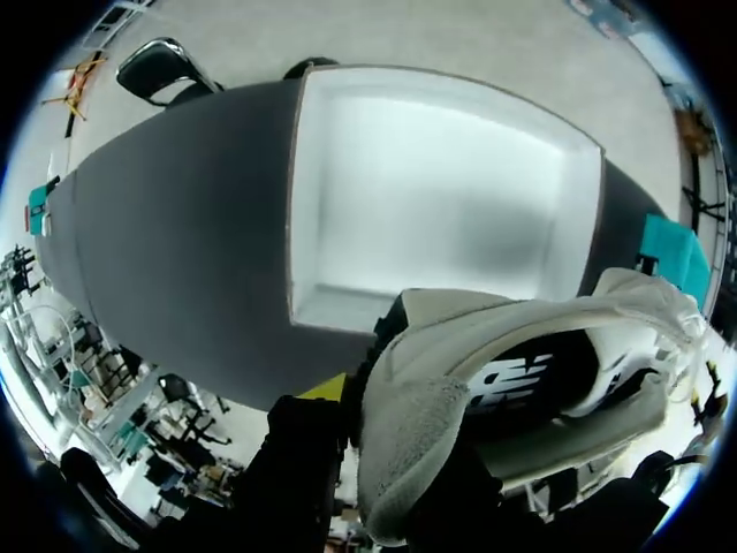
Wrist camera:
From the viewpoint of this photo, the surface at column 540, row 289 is 0.335 m away.
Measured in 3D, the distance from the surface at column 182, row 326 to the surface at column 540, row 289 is 0.736 m.
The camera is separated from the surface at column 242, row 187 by 0.320 m.
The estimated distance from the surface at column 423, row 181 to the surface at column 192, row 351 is 0.614 m.
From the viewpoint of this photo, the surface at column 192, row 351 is 0.467 m away.
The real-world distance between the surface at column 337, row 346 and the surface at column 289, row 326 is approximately 0.091 m.
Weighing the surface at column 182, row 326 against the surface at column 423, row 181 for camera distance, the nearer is the surface at column 423, row 181.
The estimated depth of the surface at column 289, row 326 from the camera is 0.405 m.
